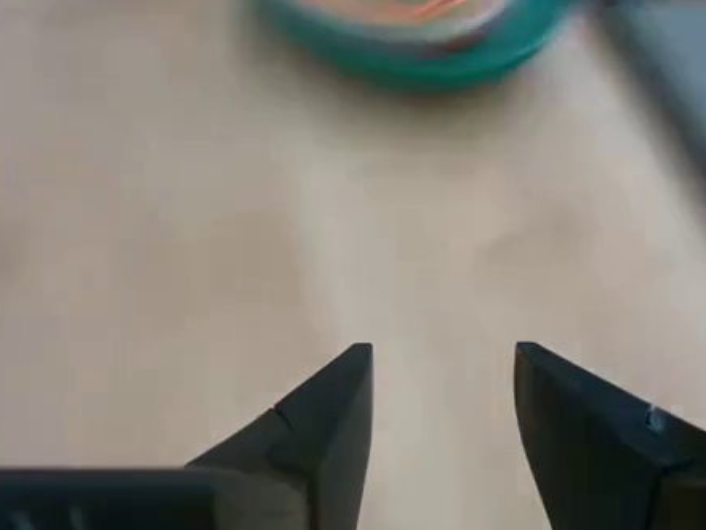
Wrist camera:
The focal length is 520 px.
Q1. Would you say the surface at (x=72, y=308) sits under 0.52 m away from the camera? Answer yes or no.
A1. Yes

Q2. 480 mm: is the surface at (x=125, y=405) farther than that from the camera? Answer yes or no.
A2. No

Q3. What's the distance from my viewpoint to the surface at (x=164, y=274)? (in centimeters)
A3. 28.2 cm

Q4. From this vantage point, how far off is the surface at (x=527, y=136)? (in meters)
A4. 0.380 m

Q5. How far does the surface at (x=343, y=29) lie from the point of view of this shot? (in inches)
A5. 12.6 in

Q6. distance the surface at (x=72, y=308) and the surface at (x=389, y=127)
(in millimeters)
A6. 223 mm

